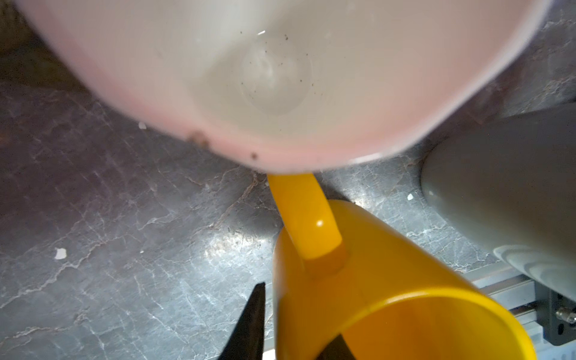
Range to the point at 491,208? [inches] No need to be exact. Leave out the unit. 4
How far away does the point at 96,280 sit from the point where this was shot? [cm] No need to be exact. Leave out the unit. 15
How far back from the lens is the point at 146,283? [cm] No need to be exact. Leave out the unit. 15
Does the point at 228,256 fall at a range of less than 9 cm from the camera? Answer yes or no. no
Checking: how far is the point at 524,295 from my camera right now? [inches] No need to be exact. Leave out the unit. 7
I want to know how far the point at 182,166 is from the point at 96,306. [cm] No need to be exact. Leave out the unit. 12
